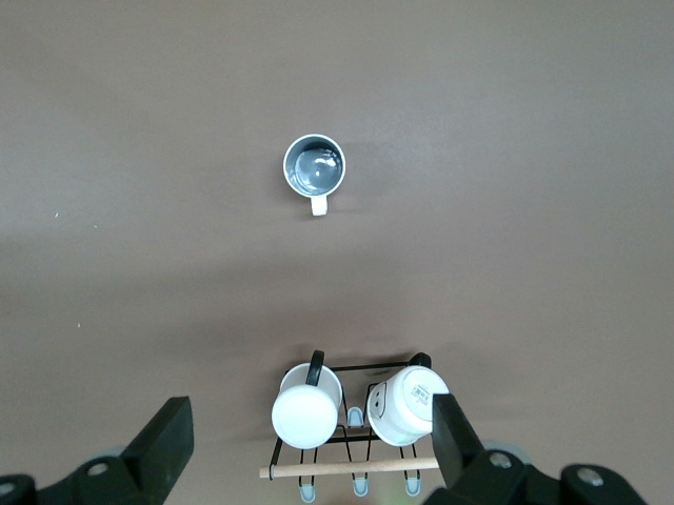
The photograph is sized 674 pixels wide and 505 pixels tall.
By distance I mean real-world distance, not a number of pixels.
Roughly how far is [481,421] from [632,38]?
0.639 meters

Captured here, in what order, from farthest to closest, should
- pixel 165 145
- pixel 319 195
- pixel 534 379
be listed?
pixel 534 379 > pixel 165 145 > pixel 319 195

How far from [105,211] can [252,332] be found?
30.6 centimetres

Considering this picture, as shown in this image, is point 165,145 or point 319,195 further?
point 165,145

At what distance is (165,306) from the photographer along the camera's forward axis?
67.1 cm

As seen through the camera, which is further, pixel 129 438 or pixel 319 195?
pixel 129 438

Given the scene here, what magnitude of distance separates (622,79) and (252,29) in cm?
56.0

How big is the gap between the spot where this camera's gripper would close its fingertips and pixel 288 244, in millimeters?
500

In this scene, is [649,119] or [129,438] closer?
[649,119]

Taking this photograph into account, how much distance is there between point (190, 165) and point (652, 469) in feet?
3.036

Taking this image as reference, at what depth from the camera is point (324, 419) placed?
0.519m

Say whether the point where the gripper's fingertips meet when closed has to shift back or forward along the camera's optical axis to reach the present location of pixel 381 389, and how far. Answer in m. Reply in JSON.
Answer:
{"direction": "forward", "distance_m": 0.402}

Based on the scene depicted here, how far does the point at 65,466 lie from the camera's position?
718 mm

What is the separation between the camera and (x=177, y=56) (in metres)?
0.614

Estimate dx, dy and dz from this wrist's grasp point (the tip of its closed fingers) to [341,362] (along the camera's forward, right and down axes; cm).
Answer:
(51.5, 1.4, 12.1)

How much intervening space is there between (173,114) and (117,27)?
149mm

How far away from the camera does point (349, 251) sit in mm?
652

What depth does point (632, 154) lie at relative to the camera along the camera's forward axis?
0.619 meters

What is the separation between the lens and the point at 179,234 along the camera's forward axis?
0.654 meters

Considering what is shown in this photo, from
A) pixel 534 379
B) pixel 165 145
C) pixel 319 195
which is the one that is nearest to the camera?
pixel 319 195

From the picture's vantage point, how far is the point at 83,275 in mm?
666

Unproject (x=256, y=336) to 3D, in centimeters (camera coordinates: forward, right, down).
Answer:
(67.6, -13.8, 13.6)

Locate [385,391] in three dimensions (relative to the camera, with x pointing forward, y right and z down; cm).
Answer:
(54.9, 6.2, 18.6)

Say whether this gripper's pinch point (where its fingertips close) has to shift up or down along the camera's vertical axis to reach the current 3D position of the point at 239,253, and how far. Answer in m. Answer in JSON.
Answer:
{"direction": "up", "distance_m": 0.062}

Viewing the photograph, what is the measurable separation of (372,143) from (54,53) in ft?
1.656

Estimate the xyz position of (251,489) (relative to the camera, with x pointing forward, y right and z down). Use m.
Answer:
(0.718, -0.157, 0.419)

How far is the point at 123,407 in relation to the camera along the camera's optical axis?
698mm
